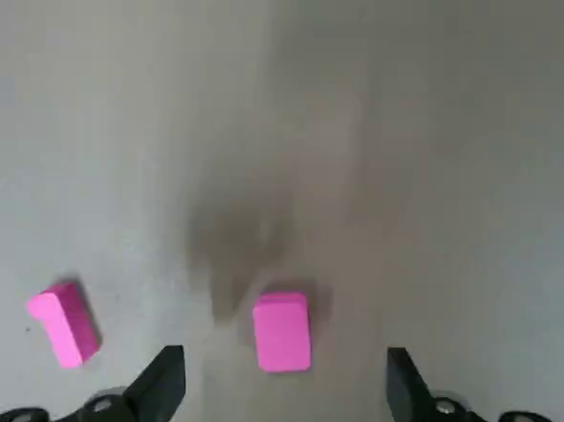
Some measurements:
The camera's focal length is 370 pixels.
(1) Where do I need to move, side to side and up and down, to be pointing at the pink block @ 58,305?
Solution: 4.0 inches left and 0.7 inches up
